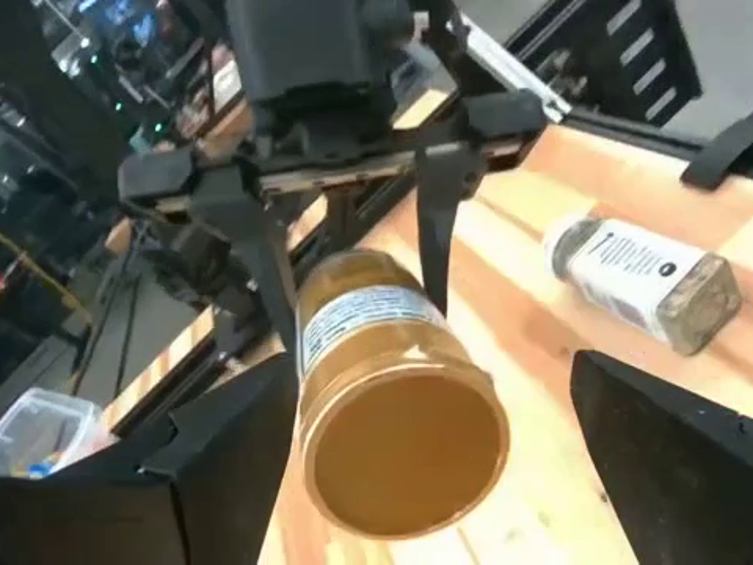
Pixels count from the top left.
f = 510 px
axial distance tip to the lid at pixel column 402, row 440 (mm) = 16
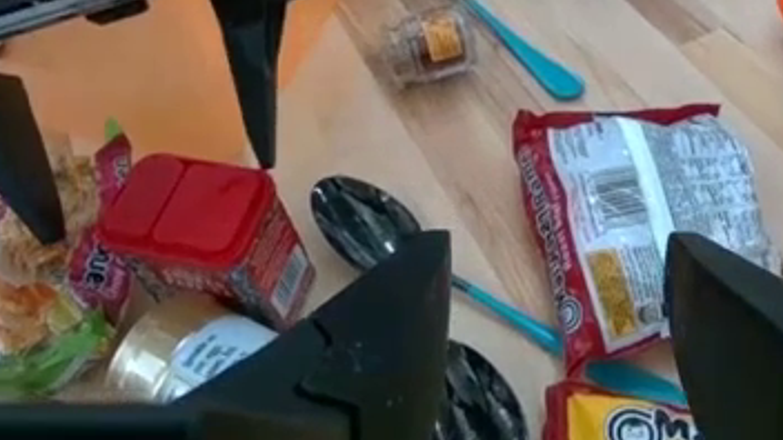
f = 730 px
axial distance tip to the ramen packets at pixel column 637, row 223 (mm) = 199
